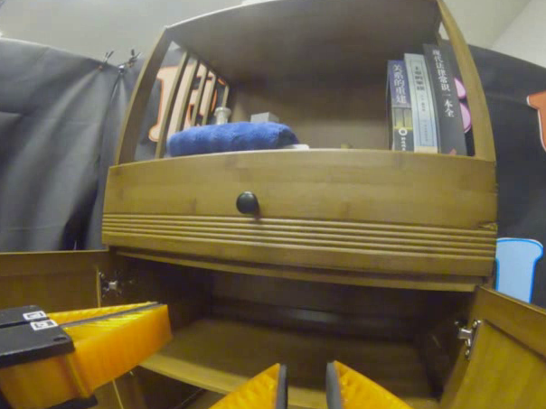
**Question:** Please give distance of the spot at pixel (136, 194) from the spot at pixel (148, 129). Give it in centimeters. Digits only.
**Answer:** 49.9

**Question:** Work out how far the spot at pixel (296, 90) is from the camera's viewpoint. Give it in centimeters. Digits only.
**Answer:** 74.2

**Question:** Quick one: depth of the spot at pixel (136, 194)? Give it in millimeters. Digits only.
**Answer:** 393

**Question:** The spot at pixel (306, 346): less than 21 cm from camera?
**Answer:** No.

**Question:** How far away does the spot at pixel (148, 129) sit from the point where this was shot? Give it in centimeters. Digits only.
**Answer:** 79.2

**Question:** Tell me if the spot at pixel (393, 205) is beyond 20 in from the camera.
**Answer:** No.

